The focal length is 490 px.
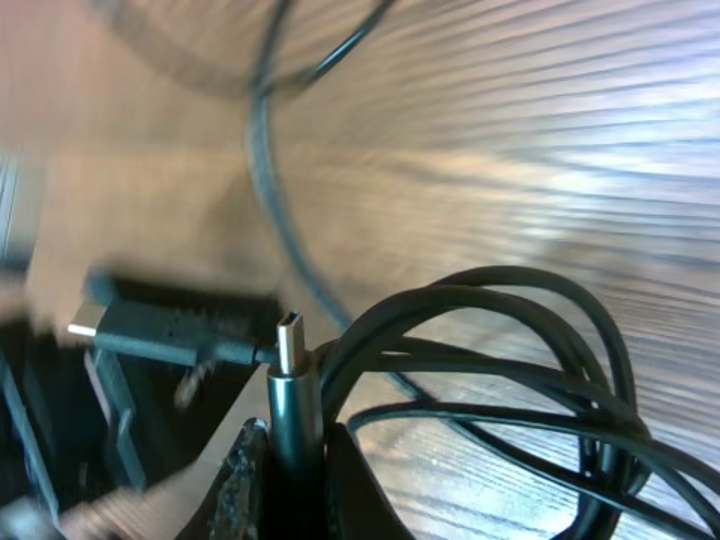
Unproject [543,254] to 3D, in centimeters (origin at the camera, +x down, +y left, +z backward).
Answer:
(-0.7, -8.1, -22.4)

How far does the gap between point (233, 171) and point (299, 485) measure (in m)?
0.278

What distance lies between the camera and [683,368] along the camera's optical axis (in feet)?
0.662

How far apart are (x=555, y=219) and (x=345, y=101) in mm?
127

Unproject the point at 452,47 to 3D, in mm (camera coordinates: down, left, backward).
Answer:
(-106, -43, -235)

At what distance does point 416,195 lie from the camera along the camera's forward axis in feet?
0.830

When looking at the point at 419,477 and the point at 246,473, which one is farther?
the point at 419,477

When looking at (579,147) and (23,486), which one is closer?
(23,486)

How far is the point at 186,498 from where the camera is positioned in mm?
388

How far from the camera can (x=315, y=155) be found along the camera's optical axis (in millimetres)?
284

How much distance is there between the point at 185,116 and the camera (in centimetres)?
34.1

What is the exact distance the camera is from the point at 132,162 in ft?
1.249

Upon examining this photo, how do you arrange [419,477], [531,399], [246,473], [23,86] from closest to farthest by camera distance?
1. [246,473]
2. [531,399]
3. [419,477]
4. [23,86]

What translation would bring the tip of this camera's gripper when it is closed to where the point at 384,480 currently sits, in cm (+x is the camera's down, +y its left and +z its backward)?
(8.7, -2.3, -18.7)

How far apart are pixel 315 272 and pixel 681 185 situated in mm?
180

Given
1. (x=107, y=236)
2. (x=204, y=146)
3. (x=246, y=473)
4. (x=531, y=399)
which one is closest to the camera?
(x=246, y=473)

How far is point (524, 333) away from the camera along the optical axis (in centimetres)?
23.3

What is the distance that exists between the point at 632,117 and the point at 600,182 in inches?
1.05

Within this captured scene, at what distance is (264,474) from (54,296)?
51.1cm

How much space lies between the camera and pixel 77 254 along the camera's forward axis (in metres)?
0.444

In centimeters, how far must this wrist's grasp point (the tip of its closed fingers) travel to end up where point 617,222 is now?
16.9

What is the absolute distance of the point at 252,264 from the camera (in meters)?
0.320

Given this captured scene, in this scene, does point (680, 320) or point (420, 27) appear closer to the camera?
point (680, 320)

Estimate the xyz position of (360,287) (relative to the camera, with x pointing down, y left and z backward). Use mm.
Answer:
(10, 0, -277)

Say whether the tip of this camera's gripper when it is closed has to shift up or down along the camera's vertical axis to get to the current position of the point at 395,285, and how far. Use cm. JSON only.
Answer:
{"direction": "up", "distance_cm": 2.6}

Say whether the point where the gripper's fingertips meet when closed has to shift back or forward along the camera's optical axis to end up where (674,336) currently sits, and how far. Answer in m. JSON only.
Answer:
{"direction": "forward", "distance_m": 0.108}

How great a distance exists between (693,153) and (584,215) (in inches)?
1.66
